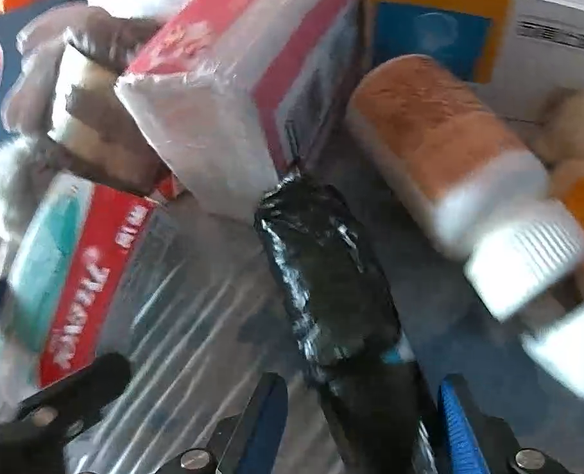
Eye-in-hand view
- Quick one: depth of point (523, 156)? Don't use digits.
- Eleven centimetres.
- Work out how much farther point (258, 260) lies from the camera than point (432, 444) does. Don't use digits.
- Eight centimetres.
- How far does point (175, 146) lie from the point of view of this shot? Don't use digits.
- Thirteen centimetres.
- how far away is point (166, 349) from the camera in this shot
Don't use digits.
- Sixteen centimetres.
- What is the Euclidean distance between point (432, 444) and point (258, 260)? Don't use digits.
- Ten centimetres.
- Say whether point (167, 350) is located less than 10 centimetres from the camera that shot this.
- No.
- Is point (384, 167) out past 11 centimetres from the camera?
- Yes.
